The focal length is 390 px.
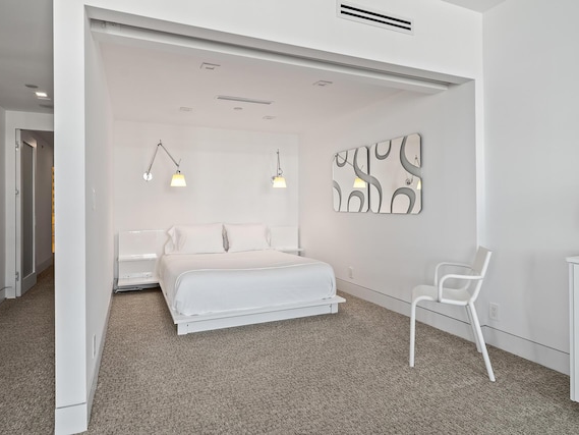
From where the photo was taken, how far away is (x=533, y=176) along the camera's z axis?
113 inches

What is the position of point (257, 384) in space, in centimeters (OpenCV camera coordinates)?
(-21, 110, 256)

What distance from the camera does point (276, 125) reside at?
582 centimetres

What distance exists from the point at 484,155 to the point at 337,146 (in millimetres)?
2354

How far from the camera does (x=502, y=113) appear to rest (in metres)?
3.09

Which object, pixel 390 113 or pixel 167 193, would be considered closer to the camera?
pixel 390 113

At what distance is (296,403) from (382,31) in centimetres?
257

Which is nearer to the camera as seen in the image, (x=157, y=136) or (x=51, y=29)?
(x=51, y=29)

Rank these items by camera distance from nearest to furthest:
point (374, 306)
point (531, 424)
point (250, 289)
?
point (531, 424) → point (250, 289) → point (374, 306)

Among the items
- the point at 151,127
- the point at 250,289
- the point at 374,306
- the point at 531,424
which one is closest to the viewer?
the point at 531,424

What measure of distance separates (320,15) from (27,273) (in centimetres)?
545

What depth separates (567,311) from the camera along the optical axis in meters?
2.64

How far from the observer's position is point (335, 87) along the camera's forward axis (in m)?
3.95

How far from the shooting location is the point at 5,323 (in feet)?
12.9

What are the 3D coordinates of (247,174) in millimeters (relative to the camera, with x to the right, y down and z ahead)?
(-670, -688, 6235)

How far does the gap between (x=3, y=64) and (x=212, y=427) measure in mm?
3454

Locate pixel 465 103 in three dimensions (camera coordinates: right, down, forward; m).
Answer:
(1.53, -0.99, 3.34)

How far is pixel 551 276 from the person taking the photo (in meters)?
2.76

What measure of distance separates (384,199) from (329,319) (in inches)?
58.2

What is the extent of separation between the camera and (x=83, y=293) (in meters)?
2.07

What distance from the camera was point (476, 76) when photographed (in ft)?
10.6

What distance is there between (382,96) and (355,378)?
9.86ft

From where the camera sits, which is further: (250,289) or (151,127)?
(151,127)
